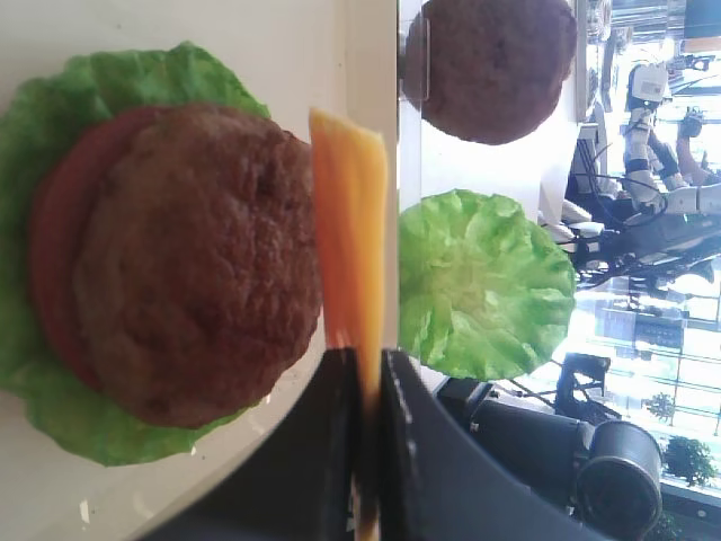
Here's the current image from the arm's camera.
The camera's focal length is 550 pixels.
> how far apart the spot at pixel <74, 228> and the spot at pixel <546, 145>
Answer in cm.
94.1 centimeters
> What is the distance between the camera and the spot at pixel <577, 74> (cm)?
112.6 centimeters
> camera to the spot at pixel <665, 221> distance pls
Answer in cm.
138.1 centimeters
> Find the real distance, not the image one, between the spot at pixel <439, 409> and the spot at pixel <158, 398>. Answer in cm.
7.4 centimeters
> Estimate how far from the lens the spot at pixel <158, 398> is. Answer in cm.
13.2 centimeters
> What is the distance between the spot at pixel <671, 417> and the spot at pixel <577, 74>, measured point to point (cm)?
359.8 centimeters
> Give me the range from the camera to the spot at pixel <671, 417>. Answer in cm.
388.2 centimeters
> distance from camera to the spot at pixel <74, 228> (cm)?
12.0 centimeters
